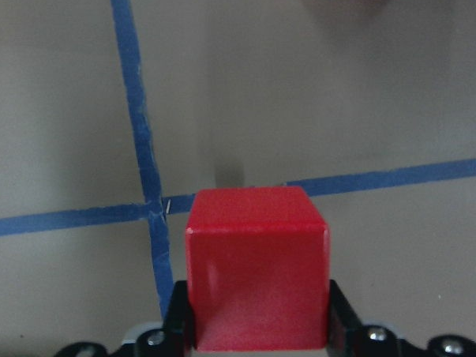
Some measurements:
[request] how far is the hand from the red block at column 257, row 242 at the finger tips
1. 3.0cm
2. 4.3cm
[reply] 2. 4.3cm
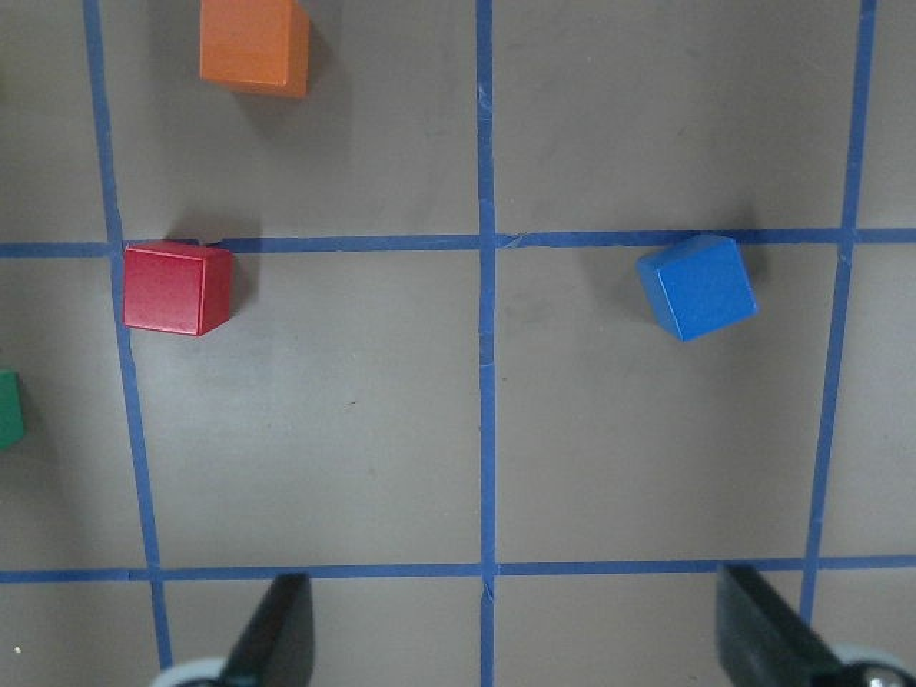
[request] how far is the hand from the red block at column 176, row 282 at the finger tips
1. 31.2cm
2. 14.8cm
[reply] 1. 31.2cm
